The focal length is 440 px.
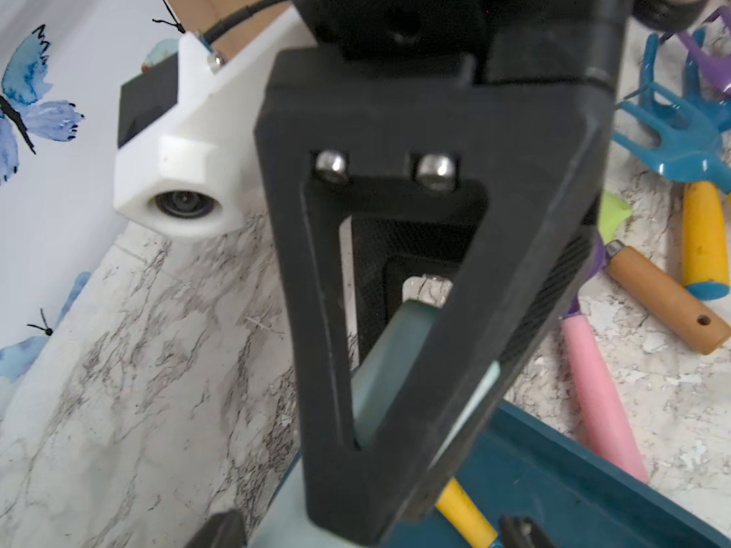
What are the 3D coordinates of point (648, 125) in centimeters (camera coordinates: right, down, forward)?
(22.8, -11.1, 35.9)

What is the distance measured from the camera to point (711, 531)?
0.202m

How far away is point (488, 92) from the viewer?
2.96 inches

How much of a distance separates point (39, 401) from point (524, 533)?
1.671 ft

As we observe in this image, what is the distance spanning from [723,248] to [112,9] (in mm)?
576

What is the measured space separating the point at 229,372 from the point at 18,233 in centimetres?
26.8

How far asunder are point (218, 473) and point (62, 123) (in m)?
0.365

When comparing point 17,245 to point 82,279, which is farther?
point 82,279

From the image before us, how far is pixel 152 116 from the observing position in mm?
134

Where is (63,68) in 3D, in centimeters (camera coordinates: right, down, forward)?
(-29.8, -19.0, 44.4)

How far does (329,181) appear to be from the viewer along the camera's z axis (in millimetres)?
91

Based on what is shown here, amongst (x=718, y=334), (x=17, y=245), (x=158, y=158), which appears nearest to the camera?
(x=158, y=158)

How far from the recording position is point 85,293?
483 mm

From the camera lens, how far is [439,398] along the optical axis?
7.8cm

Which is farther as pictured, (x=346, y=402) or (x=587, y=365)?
(x=587, y=365)

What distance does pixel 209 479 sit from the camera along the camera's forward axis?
35.3 centimetres

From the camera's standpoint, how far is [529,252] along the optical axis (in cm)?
7.2

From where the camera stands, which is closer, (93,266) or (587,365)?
(587,365)

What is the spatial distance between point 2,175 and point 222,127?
429 mm

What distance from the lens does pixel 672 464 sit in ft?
0.878

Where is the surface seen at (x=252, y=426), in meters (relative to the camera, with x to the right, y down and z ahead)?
(-0.092, 0.117, 0.360)

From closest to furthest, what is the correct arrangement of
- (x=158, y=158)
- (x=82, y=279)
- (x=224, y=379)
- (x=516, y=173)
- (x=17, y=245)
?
(x=516, y=173)
(x=158, y=158)
(x=224, y=379)
(x=17, y=245)
(x=82, y=279)

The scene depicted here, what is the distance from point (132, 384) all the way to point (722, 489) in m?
0.456
